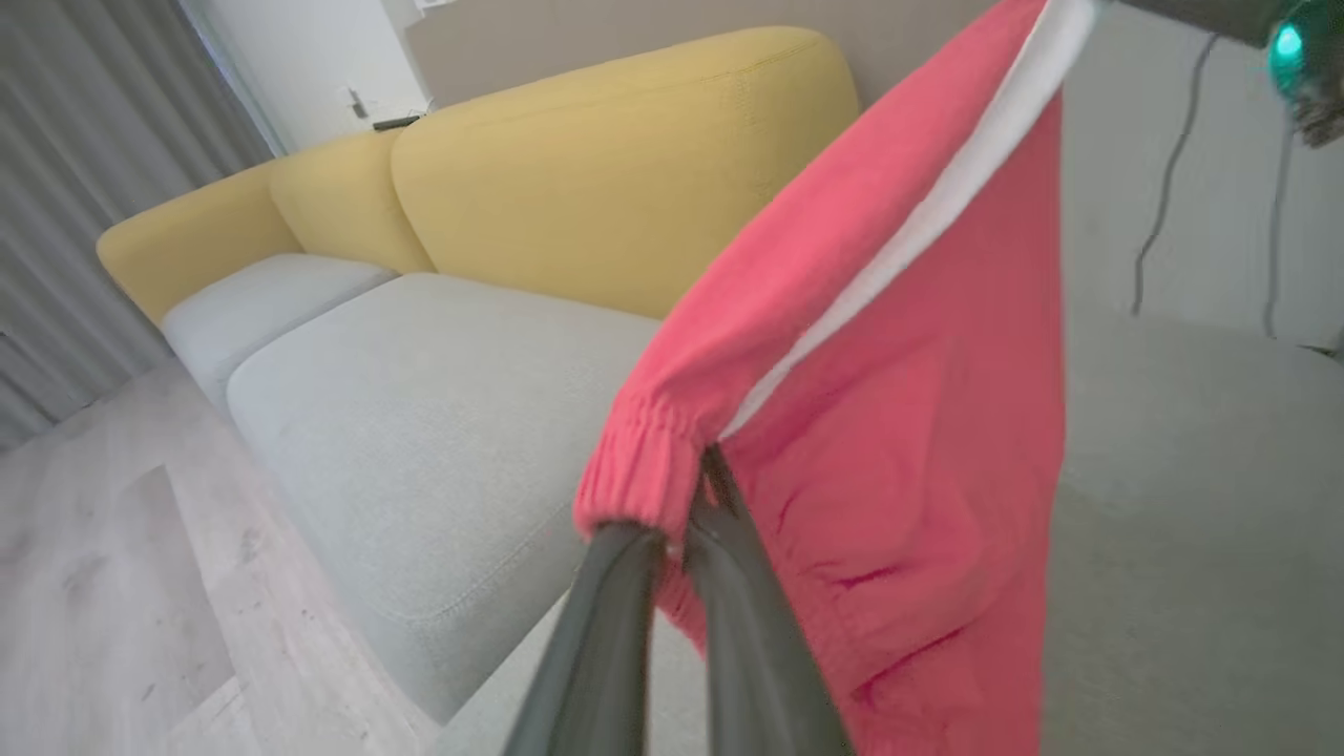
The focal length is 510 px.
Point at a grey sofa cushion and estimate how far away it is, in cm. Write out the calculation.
Location: (254, 306)
Opposite edges: (188, 370), (326, 257)
Apparent span = √((326 − 188)² + (370 − 257)²) = 178 px
Physical span ≈ 55.5 cm
Depth = focal length × physical span / apparent span = 510 × 55.5 / 178 = 159.0 cm
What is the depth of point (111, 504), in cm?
150.3
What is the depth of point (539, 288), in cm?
111.1
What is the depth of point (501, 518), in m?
0.54
